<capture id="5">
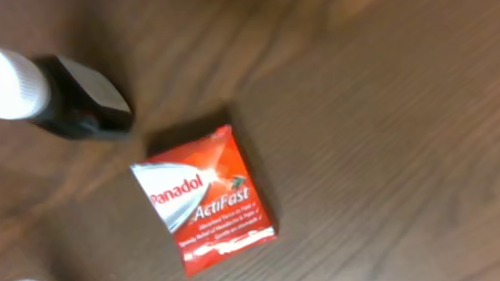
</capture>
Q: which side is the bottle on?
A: left
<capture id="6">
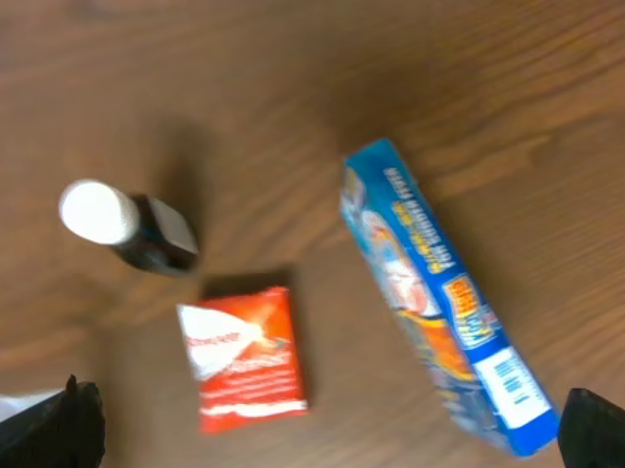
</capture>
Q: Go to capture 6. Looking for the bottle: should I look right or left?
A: left
